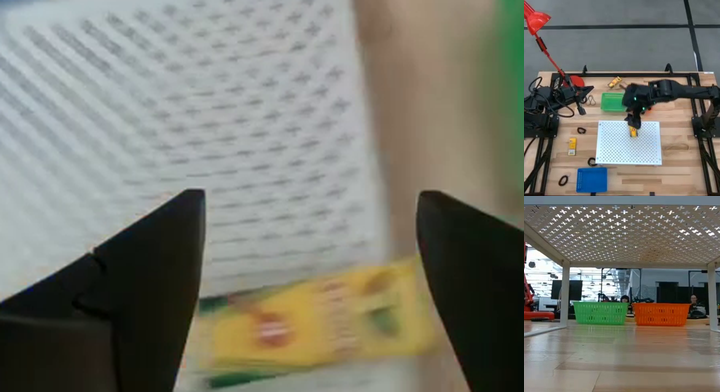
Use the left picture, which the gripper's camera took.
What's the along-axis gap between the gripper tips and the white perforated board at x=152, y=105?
~15.3 centimetres
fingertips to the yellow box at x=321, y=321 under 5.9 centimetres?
no
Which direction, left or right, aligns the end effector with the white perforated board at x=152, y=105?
left
